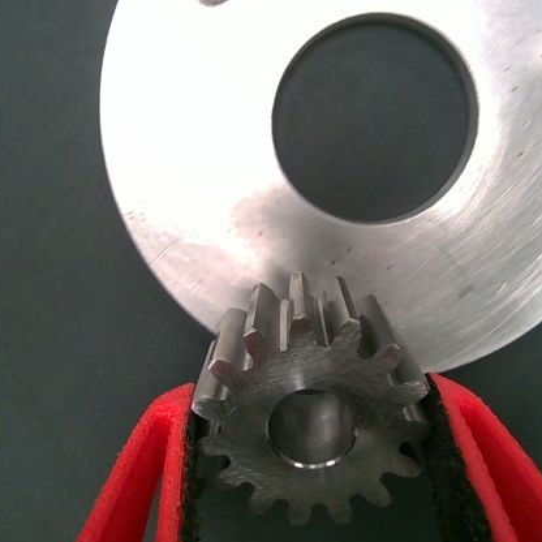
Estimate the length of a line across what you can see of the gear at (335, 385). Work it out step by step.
True size ≈ 3.6 cm
Endpoints: (225, 456), (400, 344)
Apparent size = √((400 − 225)² + (456 − 344)²) = 208 px
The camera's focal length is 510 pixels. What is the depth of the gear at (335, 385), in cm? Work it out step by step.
Depth = focal length × true size / apparent size = 510 × 3.6 / 208 = 8.8 cm
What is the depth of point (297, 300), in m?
0.090
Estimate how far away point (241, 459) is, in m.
0.088
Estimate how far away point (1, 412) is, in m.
0.157
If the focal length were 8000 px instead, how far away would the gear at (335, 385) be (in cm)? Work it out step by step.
Depth = focal length × true size / apparent size = 8000 × 3.6 / 208 = 138.5 cm
